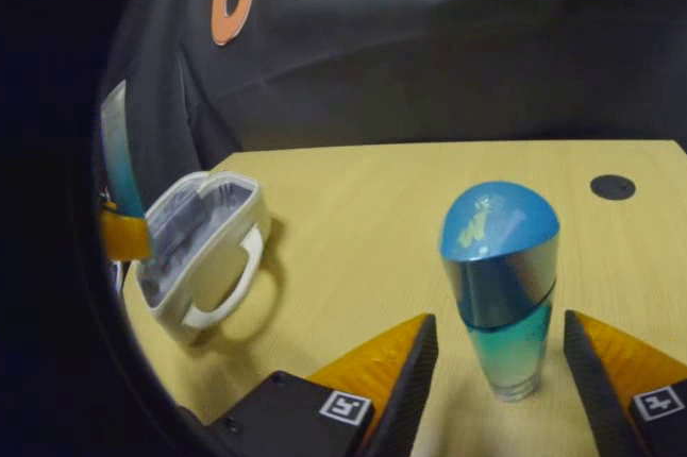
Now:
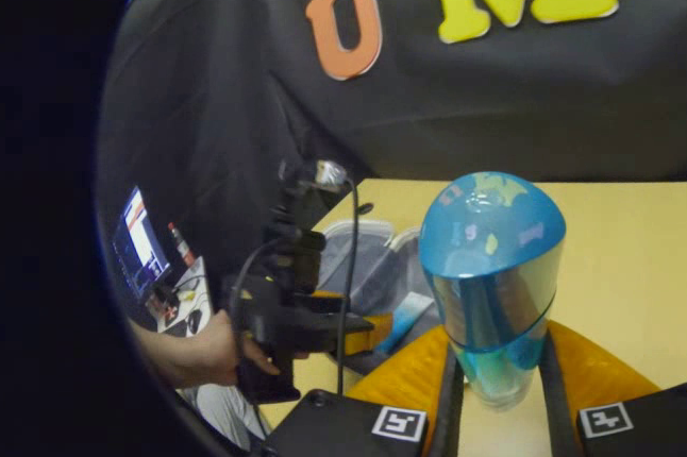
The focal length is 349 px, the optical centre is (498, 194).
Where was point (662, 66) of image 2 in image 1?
out of view
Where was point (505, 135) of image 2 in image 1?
[338, 84]
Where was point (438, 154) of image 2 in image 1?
[283, 116]
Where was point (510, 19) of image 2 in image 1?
out of view
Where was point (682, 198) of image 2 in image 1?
[530, 145]
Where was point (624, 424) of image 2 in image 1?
on the gripper
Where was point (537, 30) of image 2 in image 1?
out of view
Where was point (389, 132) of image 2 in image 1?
[243, 92]
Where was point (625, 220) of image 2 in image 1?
[448, 169]
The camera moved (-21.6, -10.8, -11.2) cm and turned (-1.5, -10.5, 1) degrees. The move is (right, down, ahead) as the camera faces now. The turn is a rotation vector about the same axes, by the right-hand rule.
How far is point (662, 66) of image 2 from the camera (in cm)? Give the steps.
Match in image 1: out of view, so can't triangulate
Estimated depth ≈ 54.0 cm
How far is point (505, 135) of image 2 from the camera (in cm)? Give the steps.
Match in image 1: (338, 84)
Lens distortion: too large to triangulate
Estimated depth ≈ 74.6 cm
